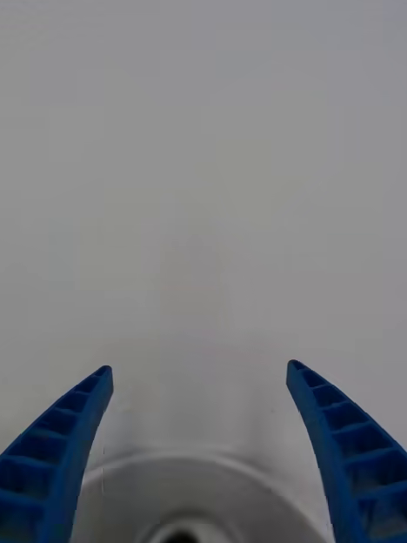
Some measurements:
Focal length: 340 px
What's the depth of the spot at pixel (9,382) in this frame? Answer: Approximately 227 mm.
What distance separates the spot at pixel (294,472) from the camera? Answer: Approximately 252 mm.
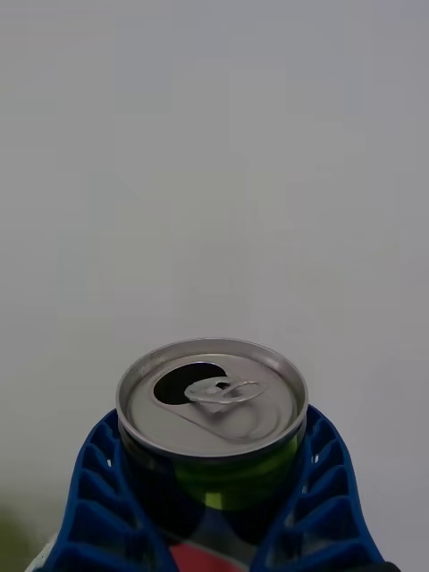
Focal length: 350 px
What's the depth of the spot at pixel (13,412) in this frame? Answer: Approximately 240 mm.
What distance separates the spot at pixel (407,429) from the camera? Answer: Approximately 247 mm.
